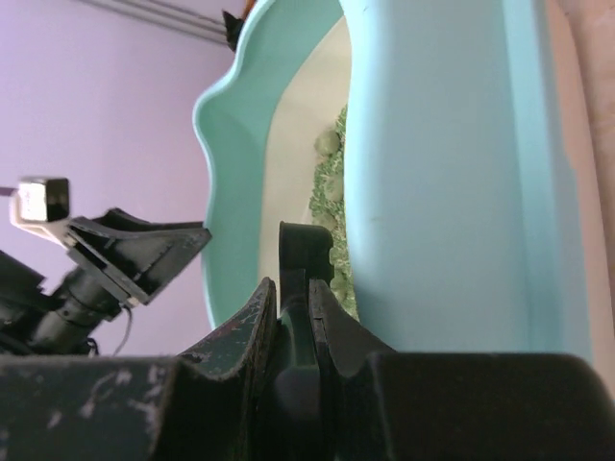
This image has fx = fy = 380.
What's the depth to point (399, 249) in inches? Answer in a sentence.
The camera is separated from point (399, 249) by 5.2 inches.
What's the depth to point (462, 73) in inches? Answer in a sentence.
The camera is separated from point (462, 73) by 5.8 inches.
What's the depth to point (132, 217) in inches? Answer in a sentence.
The camera is separated from point (132, 217) by 15.9 inches.
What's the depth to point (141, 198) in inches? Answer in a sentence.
The camera is separated from point (141, 198) by 29.3 inches.
